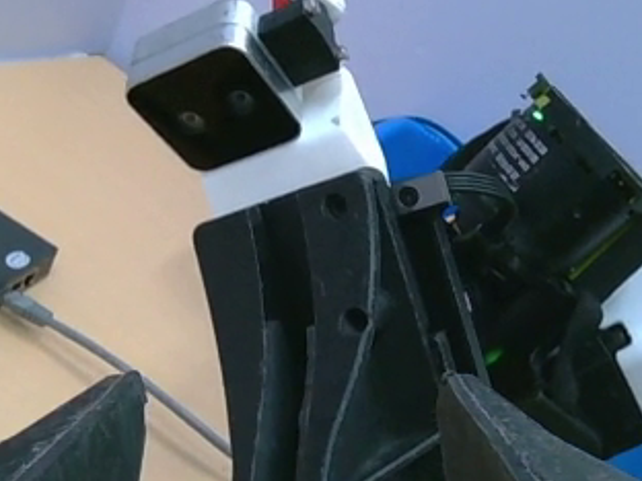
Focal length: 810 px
the spot at 177,188 further from lens than the spot at 118,9
True or false? -> False.
How much distance separates the camera from the spot at 568,420? -> 12.2 inches.
Nearer to camera: the spot at 391,46, or the spot at 268,358? -> The spot at 268,358.
Distance of the spot at 287,214 from the lens? -> 9.1 inches.
